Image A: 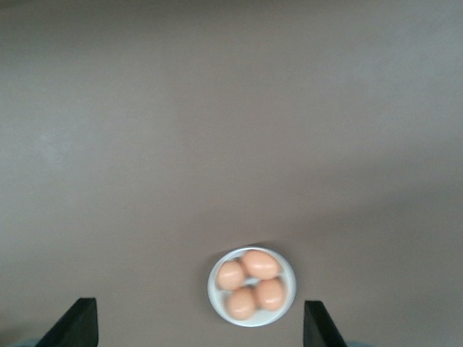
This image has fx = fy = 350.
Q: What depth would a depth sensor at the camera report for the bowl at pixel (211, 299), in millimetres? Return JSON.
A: {"value_mm": 509}
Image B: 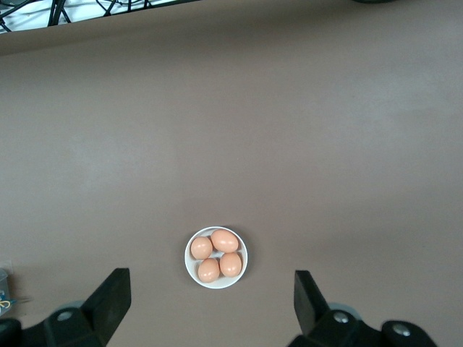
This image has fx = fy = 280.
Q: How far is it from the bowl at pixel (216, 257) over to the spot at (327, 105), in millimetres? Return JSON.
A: {"value_mm": 381}
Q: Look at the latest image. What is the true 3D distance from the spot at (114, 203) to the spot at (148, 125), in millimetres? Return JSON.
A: {"value_mm": 176}
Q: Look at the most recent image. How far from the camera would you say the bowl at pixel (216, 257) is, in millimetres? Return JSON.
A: {"value_mm": 557}
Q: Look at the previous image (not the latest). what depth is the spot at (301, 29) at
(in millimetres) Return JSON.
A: {"value_mm": 521}
